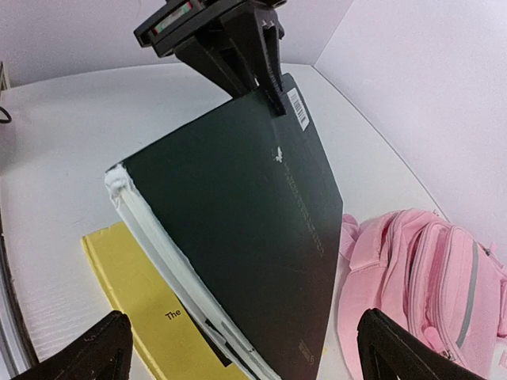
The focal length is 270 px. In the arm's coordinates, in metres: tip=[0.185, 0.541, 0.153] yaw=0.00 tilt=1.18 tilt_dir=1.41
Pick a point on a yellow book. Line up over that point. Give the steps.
Yellow book: at (169, 343)
Spot straight below the gripper: (251, 328)
Offset right in the image ≈ -0.018 m
Offset up in the image ≈ 0.006 m (measured in the arm's xy plane; from this camera angle, the point appears below the landing spot)
Image right, in the arm's axes = (cos(yaw), sin(yaw)) = (cos(0.00), sin(0.00)) = (1.000, 0.000)
Image up, in the arm's axes = (-sin(yaw), cos(yaw)) = (0.000, 1.000)
Move = offset right × image right + offset up × image up = -0.018 × (1.000, 0.000) + 0.006 × (0.000, 1.000) = (-0.018, 0.006) m
Target = tip + move = (0.185, 0.541) + (-0.018, 0.006) = (0.167, 0.547) m
Length of the move = √((-0.018)² + 0.006²) = 0.019 m
Lined up before moving (within 0.02 m)? 0.019 < 0.02, so yes
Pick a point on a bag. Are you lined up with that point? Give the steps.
Bag: at (420, 269)
Spot straight below the gripper: (251, 328)
Offset right in the image ≈ 0.218 m
Offset up in the image ≈ 0.069 m
Image right, in the arm's axes = (cos(yaw), sin(yaw)) = (cos(0.00), sin(0.00)) = (1.000, 0.000)
Image up, in the arm's axes = (-sin(yaw), cos(yaw)) = (0.000, 1.000)
Move = offset right × image right + offset up × image up = 0.218 × (1.000, 0.000) + 0.069 × (0.000, 1.000) = (0.218, 0.069) m
Target = tip + move = (0.185, 0.541) + (0.218, 0.069) = (0.403, 0.610) m
Length of the move = √(0.218² + 0.069²) = 0.229 m
Lined up (within 0.02 m)? 0.229 ≥ 0.02, so no
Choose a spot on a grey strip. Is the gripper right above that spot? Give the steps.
Grey strip: at (467, 318)
Spot straight below the gripper: (251, 328)
Offset right in the image ≈ 0.263 m
Offset up in the image ≈ 0.002 m
Image right, in the arm's axes = (cos(yaw), sin(yaw)) = (cos(0.00), sin(0.00)) = (1.000, 0.000)
Image up, in the arm's axes = (-sin(yaw), cos(yaw)) = (0.000, 1.000)
Move = offset right × image right + offset up × image up = 0.263 × (1.000, 0.000) + 0.002 × (0.000, 1.000) = (0.263, 0.002) m
Target = tip + move = (0.185, 0.541) + (0.263, 0.002) = (0.448, 0.543) m
Length of the move = √(0.263² + 0.002²) = 0.263 m
Lined up (within 0.02 m)? 0.263 ≥ 0.02, so no
